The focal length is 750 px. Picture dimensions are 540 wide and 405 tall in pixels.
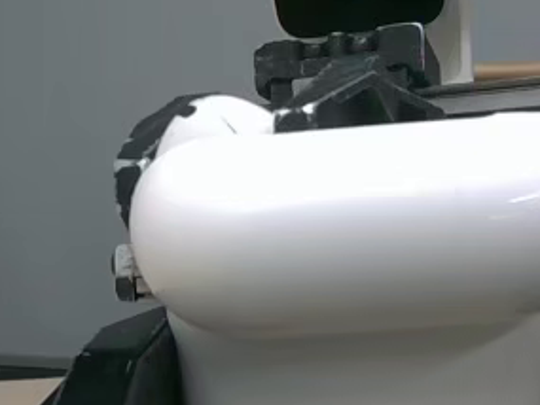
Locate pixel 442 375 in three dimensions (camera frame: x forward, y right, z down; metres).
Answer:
(0.084, 0.020, 0.020)

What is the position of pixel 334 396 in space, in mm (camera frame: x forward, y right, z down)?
(86, 8, 23)

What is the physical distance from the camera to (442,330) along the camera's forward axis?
0.082 meters

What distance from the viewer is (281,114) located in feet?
0.328

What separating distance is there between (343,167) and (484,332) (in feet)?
0.084

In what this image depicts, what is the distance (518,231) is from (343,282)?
1.7cm

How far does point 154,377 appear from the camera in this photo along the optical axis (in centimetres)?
8.3

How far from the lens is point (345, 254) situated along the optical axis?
0.235 feet

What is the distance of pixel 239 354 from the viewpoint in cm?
8.5

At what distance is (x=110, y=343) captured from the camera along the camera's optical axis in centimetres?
8.6

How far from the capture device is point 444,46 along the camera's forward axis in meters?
0.186

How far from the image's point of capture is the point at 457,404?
84 millimetres

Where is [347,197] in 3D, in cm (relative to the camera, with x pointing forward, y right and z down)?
(7.2, 0.7, 0.0)

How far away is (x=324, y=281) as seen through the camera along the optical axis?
0.238ft

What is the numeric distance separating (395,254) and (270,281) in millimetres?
12

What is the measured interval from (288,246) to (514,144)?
2.5cm

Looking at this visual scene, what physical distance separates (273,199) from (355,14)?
0.404 feet
